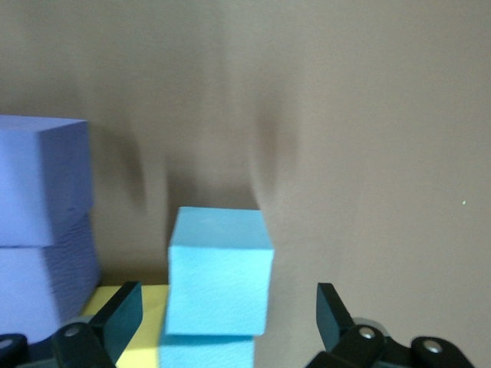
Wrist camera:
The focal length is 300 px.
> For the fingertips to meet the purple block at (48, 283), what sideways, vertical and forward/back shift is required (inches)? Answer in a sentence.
3.8 in to the left, 0.4 in up and 0.2 in back to get there.
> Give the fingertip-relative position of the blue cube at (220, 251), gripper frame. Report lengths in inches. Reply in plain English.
Roughly 0.2 in to the left, 1.2 in up and 0.3 in back.
